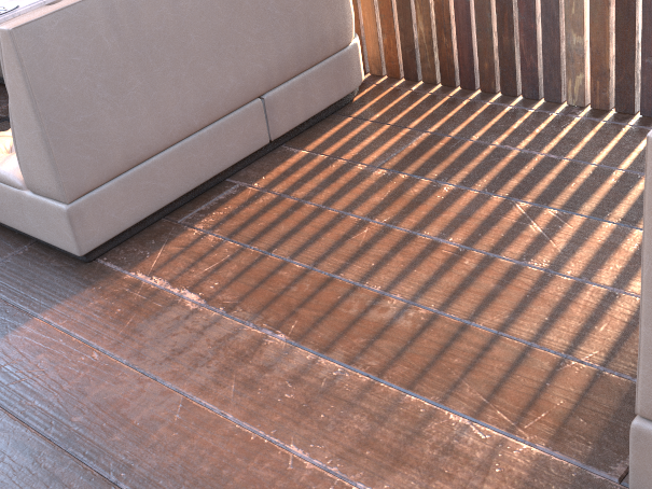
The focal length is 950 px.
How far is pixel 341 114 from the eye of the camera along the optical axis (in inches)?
158

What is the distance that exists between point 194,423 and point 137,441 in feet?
0.50

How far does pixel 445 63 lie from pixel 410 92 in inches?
7.6

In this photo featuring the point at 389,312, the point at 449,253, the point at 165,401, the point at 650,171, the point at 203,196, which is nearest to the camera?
the point at 650,171

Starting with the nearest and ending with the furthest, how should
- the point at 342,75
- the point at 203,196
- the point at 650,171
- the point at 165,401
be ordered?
the point at 650,171, the point at 165,401, the point at 203,196, the point at 342,75

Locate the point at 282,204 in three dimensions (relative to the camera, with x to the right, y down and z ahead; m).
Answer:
(-0.15, -0.14, 3.40)

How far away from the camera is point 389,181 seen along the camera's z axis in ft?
11.2

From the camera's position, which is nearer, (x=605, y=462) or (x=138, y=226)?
(x=605, y=462)

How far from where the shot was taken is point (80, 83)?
300 centimetres

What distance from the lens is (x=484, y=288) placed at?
2779mm

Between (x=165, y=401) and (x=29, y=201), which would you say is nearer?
(x=165, y=401)

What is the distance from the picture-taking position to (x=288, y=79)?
147 inches

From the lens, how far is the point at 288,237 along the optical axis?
3.19 m

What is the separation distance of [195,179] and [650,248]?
2081 mm

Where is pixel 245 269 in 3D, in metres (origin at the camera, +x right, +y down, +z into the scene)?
(-0.26, 0.08, 3.05)

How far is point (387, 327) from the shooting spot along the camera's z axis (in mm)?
2678

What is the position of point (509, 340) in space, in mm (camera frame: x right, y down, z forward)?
(478, 253, 2558)

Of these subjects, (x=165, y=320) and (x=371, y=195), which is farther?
(x=371, y=195)

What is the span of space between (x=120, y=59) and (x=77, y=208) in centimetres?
51

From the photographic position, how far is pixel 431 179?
339 centimetres

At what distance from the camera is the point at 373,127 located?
384 centimetres

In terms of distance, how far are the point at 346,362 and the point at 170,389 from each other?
482mm

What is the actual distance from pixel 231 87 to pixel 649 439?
2107 mm
